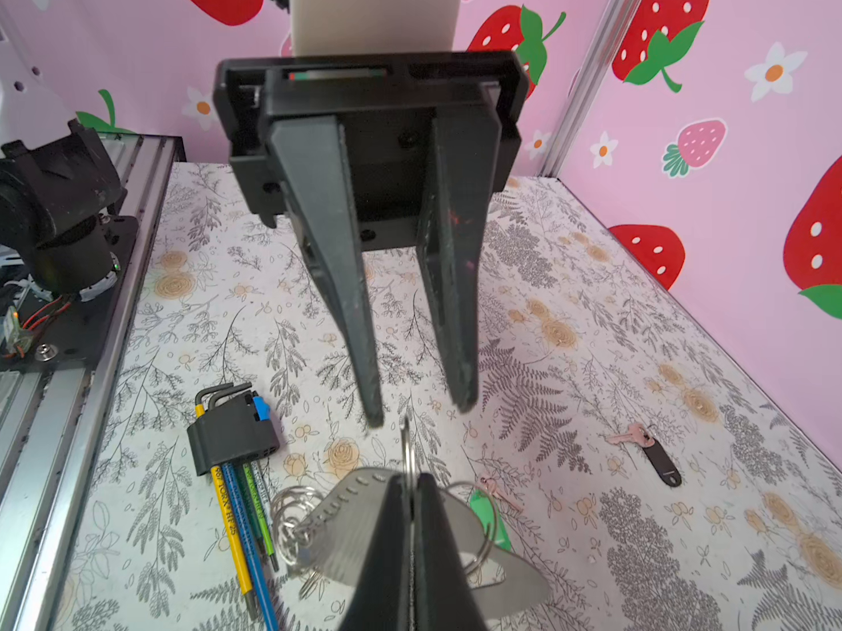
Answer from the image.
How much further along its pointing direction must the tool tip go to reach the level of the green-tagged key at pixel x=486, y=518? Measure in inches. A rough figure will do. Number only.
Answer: 5
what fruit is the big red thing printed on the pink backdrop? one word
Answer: Strawberry
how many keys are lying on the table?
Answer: There are two keys on the table.
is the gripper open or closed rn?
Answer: It's open.
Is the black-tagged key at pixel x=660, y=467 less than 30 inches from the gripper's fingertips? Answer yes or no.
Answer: Yes.
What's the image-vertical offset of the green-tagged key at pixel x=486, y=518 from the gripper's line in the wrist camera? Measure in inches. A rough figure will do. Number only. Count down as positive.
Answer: +9
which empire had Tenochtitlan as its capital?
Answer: Tenochtitlan was the capital of the Aztec Empire.
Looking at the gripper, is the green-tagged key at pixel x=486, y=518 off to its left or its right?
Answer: right
